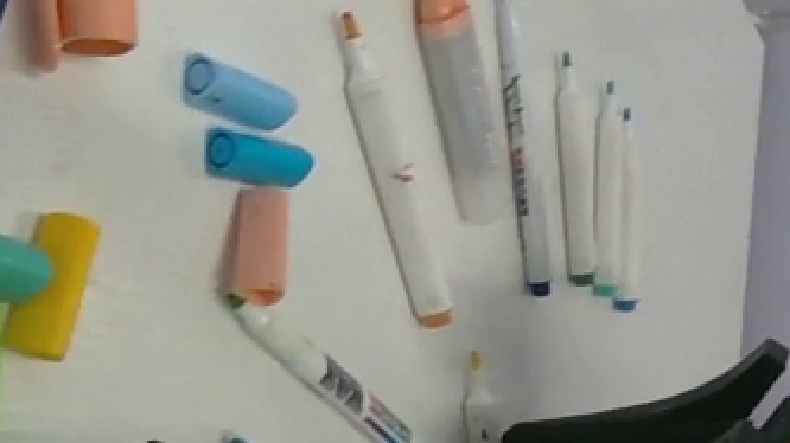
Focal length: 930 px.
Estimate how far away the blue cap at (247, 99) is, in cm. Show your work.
Physical size ≈ 3.1 cm
Edge pixels: (183, 74), (291, 117)
Size in pixels = √((291 − 183)² + (117 − 74)²) = 116 px
Depth = focal length × physical size / size in pixels = 930 × 3.1 / 116 = 24.9 cm
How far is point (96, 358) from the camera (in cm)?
21.2
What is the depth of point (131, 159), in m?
0.217
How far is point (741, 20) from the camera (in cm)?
75.6
